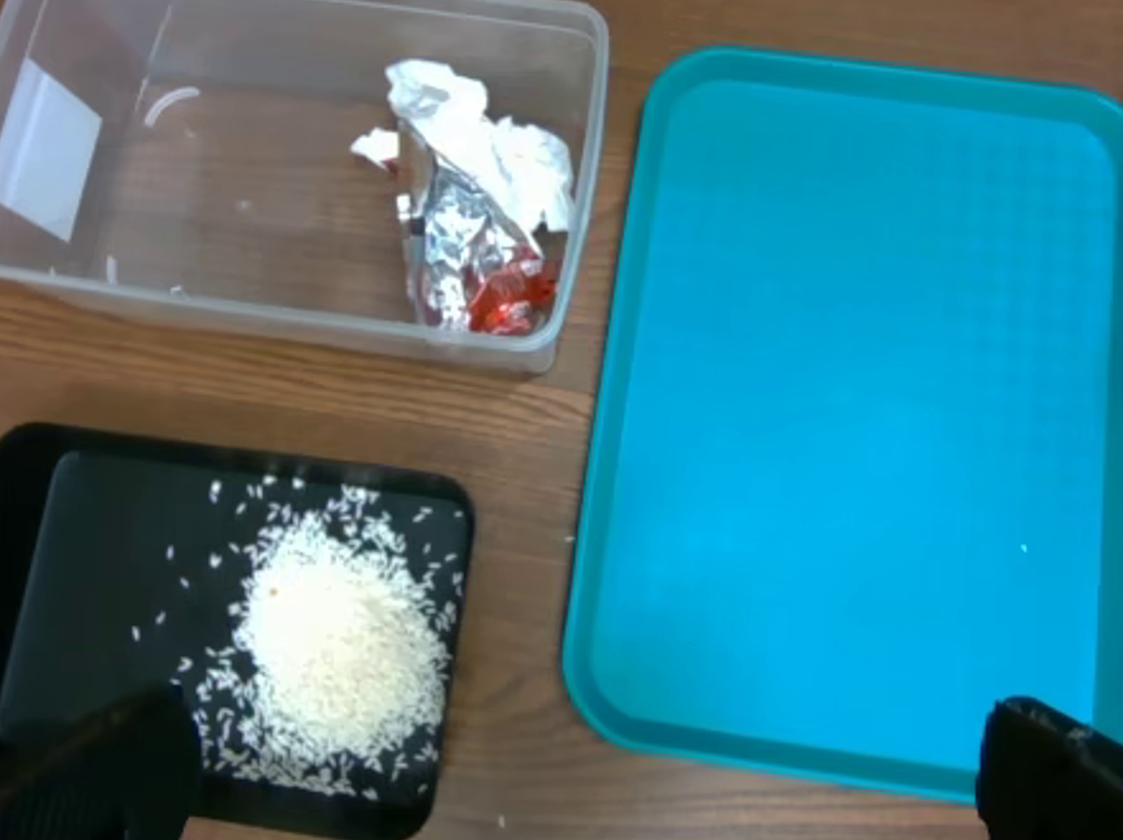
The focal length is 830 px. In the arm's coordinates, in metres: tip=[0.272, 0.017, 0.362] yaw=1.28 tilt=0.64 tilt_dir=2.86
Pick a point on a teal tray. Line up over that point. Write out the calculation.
Teal tray: pixel (856, 571)
Spot straight below the gripper: (591, 619)
Gap right in the picture ≈ 0.147 m
Gap up in the picture ≈ 0.027 m
Picture right, in the arm's axes = (cos(yaw), sin(yaw)) = (cos(1.28), sin(1.28)) = (0.287, 0.958)
Picture up, in the arm's axes = (-sin(yaw), cos(yaw)) = (-0.958, 0.287)
Move = gap right * picture right + gap up * picture up = 0.147 * (0.287, 0.958) + 0.027 * (-0.958, 0.287) = (0.016, 0.149) m
Target = tip + move = (0.272, 0.017) + (0.016, 0.149) = (0.288, 0.166) m
Length of the move = sqrt(0.016^2 + 0.149^2) = 0.150 m
Lined up before the move (within 0.02 m)? 0.150 >= 0.02, so no
